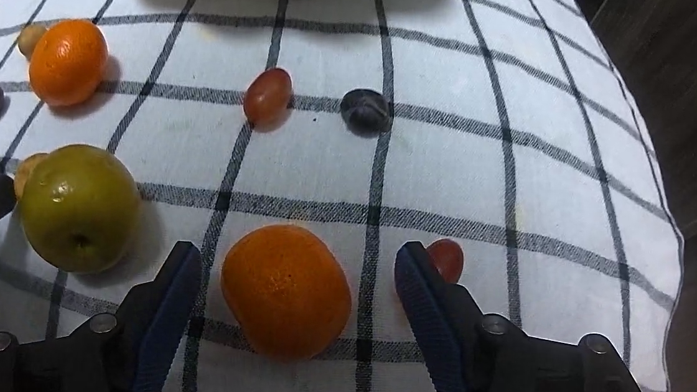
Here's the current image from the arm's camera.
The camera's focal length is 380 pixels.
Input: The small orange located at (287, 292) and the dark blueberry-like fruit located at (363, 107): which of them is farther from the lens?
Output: The dark blueberry-like fruit.
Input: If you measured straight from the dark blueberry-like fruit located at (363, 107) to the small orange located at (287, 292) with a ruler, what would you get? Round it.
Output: 0.09 m.
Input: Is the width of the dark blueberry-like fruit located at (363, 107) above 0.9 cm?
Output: Yes.
